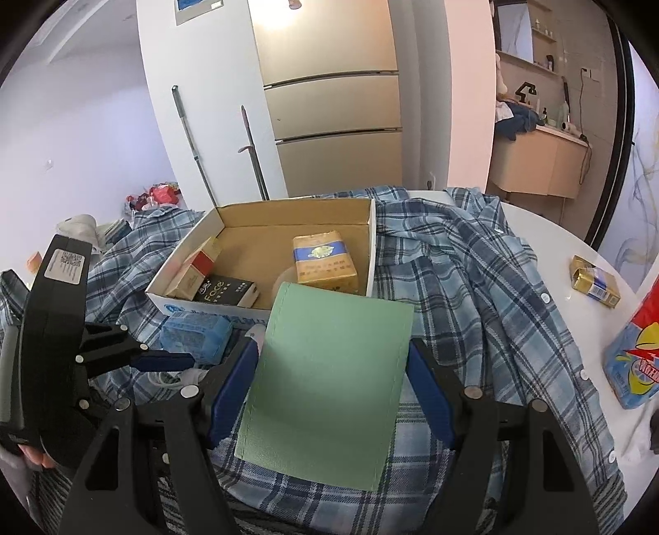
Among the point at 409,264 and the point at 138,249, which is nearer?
the point at 409,264

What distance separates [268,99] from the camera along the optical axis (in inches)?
31.36

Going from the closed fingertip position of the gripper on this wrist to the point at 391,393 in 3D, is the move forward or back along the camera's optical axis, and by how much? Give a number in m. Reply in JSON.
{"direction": "back", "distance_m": 0.028}

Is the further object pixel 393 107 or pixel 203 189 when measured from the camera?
pixel 203 189

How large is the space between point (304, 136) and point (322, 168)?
160mm

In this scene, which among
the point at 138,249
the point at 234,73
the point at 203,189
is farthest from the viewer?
the point at 203,189

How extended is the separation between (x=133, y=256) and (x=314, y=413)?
41.4 centimetres

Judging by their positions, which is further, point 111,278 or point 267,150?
point 267,150

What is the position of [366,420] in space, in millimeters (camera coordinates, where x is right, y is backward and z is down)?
(17, -96, 63)

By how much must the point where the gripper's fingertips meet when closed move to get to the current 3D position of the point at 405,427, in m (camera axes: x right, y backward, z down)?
(0.054, -0.022, 0.072)

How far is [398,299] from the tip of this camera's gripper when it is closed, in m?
0.13

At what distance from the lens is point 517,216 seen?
12.98 inches

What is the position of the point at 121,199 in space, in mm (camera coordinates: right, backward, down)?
(-2362, -2074, -856)

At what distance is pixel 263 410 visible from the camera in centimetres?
10.1

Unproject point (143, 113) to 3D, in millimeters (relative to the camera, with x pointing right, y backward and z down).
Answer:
(-2284, -2015, -2002)

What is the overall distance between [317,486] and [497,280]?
8.89 inches

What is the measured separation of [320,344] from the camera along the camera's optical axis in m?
0.11

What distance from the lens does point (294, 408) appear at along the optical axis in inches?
3.98

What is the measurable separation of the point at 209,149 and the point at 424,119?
1.35 m

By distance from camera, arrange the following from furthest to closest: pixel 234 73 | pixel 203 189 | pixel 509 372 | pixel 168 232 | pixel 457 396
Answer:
pixel 203 189
pixel 234 73
pixel 168 232
pixel 509 372
pixel 457 396

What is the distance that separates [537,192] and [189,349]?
1.67m

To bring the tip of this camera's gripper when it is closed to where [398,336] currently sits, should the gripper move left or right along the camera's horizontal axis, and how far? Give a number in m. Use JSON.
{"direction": "right", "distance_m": 0.031}

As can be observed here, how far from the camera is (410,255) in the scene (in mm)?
281

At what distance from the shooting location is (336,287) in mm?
219

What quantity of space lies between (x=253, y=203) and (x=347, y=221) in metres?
0.14

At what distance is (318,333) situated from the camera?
0.381 feet

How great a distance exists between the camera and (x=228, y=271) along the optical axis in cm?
29.8
